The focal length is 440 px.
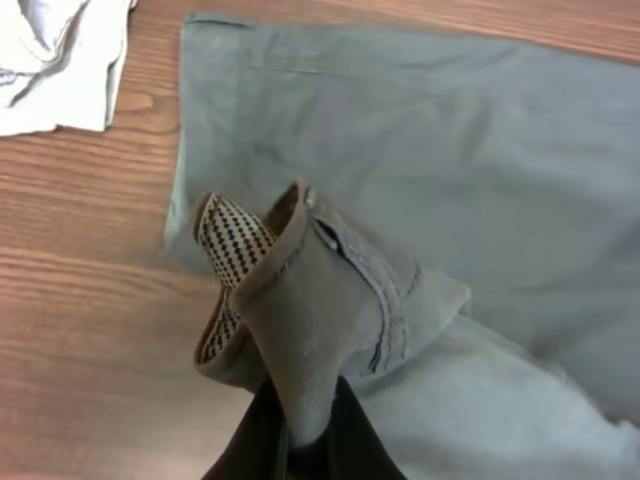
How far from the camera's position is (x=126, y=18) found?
29.4 centimetres

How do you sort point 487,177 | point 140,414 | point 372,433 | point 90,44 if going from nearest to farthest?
point 372,433 → point 90,44 → point 140,414 → point 487,177

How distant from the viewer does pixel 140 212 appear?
310mm

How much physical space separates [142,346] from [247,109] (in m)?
0.189

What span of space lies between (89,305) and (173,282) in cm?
6.2

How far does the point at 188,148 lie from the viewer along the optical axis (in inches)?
12.30

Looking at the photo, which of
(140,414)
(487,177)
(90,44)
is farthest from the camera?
(487,177)

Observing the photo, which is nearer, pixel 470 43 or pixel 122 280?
pixel 122 280

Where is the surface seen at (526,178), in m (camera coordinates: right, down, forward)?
(0.161, -0.048, 0.342)

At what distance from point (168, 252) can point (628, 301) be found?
36.4 centimetres

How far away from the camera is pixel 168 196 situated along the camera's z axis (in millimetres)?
312

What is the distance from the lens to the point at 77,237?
0.306 m

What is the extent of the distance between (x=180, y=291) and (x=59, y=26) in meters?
0.190

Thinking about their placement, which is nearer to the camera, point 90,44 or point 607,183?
point 90,44

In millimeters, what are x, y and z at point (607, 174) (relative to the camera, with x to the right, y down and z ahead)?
(228, -52, 349)

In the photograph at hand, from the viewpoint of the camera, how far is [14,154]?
0.982 feet

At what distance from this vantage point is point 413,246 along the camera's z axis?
33.4cm

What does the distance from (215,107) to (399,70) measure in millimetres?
140

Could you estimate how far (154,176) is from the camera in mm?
311

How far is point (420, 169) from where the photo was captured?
332 millimetres

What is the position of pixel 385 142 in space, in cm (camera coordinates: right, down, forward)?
(4.9, -7.3, 32.9)

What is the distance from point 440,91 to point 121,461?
1.197 ft

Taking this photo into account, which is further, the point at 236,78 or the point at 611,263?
the point at 611,263
